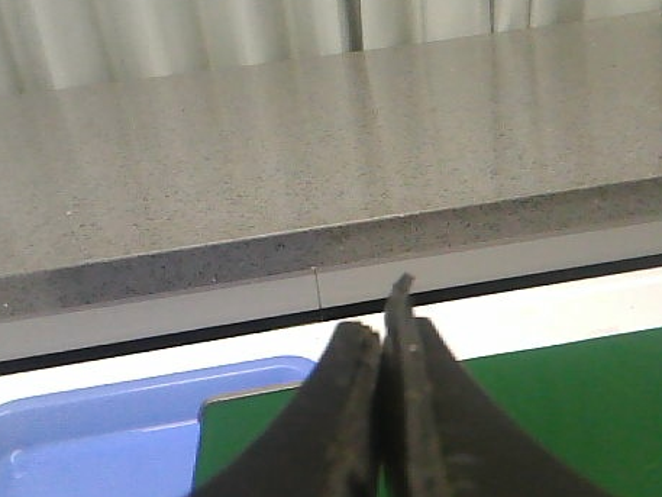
How far back from the lens is the spot at column 142, row 13? I need it in millimetres. No need to be exact.
Answer:
1126
What's the range from the camera to the spot at column 335, row 464? I need it in millimetres. No need to be exact.
Answer:
77
distance from the spot at column 271, row 439 to the spot at column 142, row 13? I need it in millimetres. No need to be exact.
Answer:
1151
How far does the spot at column 351, row 183 lie from the point of view of this shot? I need it in millimetres. No need to be exact.
Answer:
674
